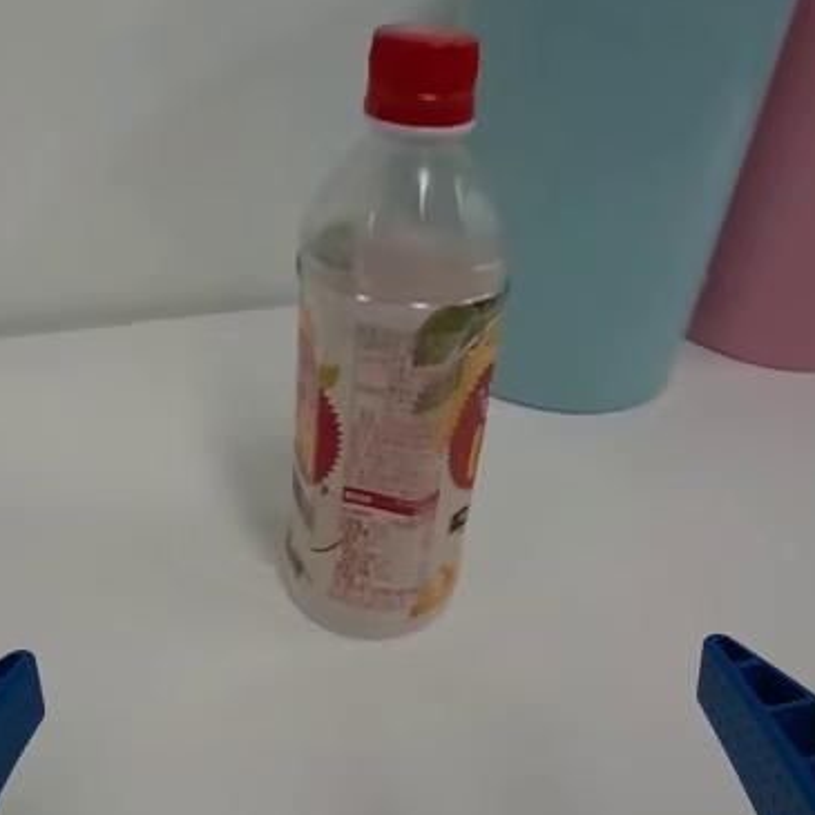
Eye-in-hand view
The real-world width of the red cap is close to 3.0 cm.
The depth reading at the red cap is 23.7 cm.
